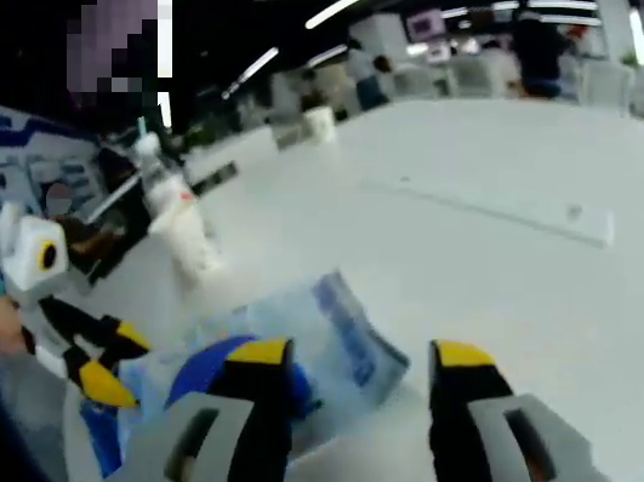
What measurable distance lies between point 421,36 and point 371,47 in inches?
51.88

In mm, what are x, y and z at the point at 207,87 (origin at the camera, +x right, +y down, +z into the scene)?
(-2220, -2761, 3833)

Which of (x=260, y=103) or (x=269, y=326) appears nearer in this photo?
(x=269, y=326)

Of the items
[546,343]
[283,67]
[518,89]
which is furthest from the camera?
[283,67]

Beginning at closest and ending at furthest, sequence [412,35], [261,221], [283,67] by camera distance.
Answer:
[261,221] → [412,35] → [283,67]

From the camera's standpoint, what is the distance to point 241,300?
0.226 meters

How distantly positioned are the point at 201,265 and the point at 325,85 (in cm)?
452.2

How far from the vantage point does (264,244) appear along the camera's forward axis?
0.972 ft

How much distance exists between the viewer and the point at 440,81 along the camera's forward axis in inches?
91.85

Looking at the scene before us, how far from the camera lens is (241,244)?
320 mm

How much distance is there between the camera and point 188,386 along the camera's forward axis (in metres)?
0.142

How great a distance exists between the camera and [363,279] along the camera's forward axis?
194mm

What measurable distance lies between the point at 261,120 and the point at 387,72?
2758 mm

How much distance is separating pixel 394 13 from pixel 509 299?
467.5cm

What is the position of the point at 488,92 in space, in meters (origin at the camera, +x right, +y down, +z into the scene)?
(1.371, -1.266, 1.580)

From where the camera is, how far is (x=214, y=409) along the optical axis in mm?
63

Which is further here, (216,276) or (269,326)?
(216,276)

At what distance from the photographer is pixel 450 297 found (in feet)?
0.487

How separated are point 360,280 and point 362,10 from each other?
474.9 cm

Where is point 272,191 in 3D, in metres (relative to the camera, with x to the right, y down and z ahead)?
(-0.089, -0.086, 0.446)

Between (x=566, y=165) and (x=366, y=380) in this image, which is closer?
(x=366, y=380)

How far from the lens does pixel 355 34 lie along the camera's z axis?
3.260 metres

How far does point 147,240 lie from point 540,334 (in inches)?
28.92
